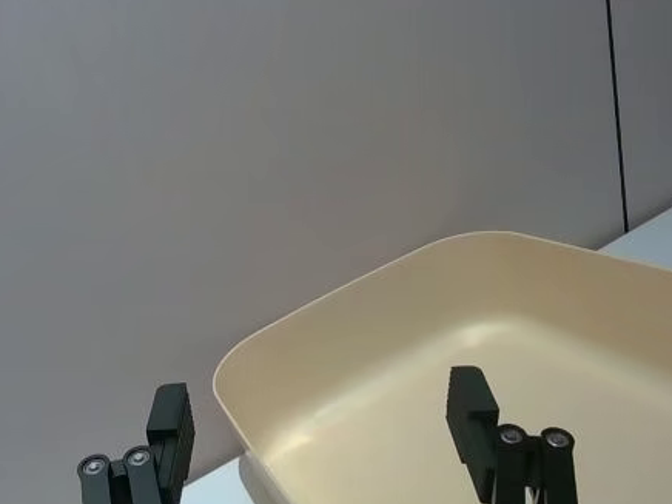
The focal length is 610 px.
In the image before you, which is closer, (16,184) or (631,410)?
(16,184)

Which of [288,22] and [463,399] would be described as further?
[288,22]

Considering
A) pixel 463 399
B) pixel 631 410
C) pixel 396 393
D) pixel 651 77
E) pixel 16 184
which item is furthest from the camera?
pixel 651 77

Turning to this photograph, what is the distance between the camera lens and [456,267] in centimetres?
46.1

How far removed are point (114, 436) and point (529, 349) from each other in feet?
0.939

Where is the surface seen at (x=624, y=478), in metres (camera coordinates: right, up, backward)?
(0.150, -0.118, -0.322)

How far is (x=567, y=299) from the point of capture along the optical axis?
413 mm

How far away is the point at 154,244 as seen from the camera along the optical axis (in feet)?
1.156

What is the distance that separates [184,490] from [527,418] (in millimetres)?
226

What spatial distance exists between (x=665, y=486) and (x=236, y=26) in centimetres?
33.6

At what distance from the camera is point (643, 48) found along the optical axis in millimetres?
532

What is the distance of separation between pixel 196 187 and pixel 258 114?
5.8cm

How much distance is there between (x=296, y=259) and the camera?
1.334 ft

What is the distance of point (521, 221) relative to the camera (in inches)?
19.97

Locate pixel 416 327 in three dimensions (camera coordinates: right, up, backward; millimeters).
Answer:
(59, -56, -455)

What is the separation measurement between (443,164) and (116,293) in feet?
0.813

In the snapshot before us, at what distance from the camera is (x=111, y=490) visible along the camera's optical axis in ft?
0.483

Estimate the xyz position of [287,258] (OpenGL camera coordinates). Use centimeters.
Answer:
(-3.3, -0.4, -40.3)

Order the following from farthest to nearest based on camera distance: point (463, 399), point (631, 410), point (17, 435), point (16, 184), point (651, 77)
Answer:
1. point (651, 77)
2. point (631, 410)
3. point (17, 435)
4. point (16, 184)
5. point (463, 399)

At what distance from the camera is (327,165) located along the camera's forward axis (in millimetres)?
402

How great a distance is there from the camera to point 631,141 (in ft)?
1.812

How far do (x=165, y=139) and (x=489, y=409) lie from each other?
0.809ft

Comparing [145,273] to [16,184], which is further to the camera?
[145,273]
